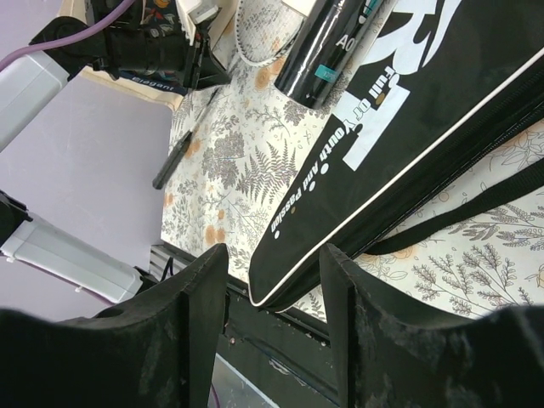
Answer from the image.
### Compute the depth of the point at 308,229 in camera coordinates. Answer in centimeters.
about 34.8 cm

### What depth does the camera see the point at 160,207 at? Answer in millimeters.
about 890 mm

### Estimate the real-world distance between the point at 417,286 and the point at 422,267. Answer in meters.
about 0.019 m

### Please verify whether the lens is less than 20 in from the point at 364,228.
yes

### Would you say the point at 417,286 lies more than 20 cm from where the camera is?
yes

